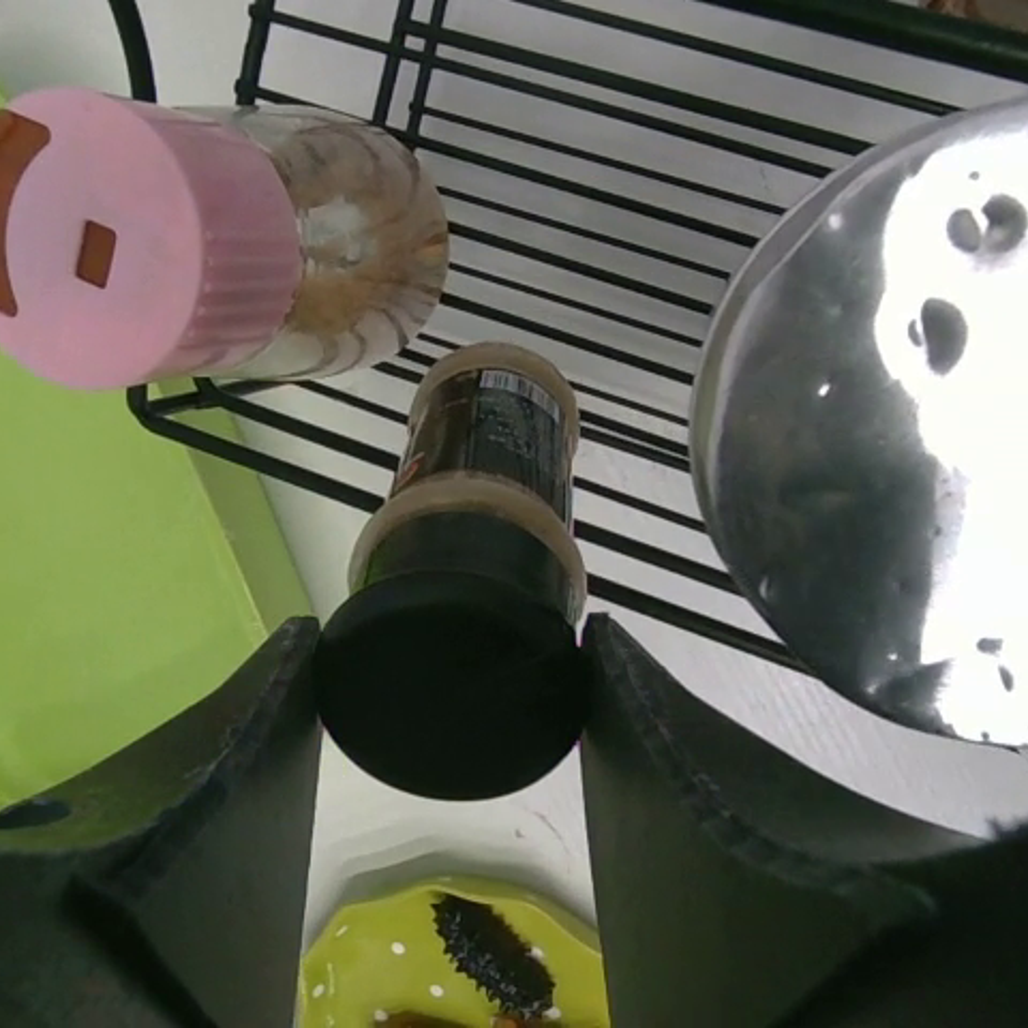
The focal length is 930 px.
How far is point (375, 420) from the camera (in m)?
0.406
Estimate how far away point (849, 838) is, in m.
0.063
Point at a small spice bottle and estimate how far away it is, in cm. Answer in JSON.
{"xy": [193, 240], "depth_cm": 13.8}
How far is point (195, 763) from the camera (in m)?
0.086
